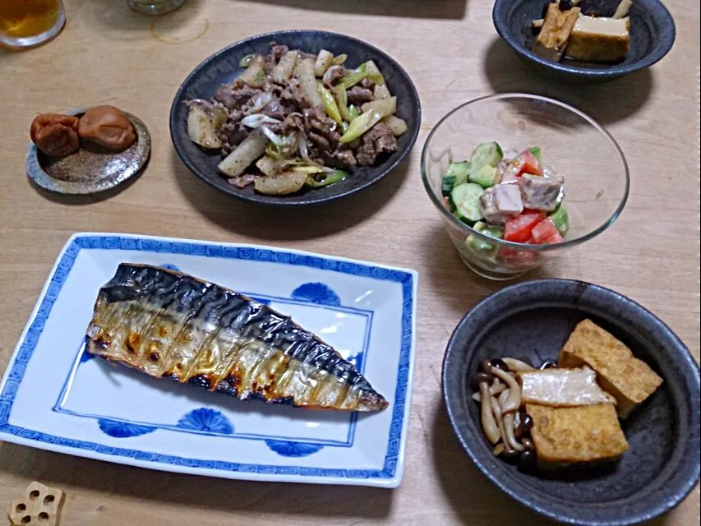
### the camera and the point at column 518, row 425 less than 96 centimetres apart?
yes

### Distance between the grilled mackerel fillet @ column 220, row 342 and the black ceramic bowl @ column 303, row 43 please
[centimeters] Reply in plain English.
From the grilled mackerel fillet @ column 220, row 342 to the black ceramic bowl @ column 303, row 43 it is 28.4 centimetres.

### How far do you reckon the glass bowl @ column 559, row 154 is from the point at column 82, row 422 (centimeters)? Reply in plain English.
The glass bowl @ column 559, row 154 and the point at column 82, row 422 are 38.2 centimetres apart.

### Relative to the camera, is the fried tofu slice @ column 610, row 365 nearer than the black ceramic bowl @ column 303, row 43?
yes

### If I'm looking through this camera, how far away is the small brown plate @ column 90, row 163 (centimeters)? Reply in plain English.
The small brown plate @ column 90, row 163 lies at roughly 68.2 centimetres from the camera.

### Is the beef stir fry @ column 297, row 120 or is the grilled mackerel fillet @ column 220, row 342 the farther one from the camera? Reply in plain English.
Seen from the camera, of the beef stir fry @ column 297, row 120 and the grilled mackerel fillet @ column 220, row 342 the further one is the beef stir fry.

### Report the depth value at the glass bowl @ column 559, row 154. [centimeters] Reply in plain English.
From the lens, the glass bowl @ column 559, row 154 is about 64.1 centimetres away.

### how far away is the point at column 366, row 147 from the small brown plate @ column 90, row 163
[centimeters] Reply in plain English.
The distance of the small brown plate @ column 90, row 163 from the point at column 366, row 147 is about 21.8 centimetres.

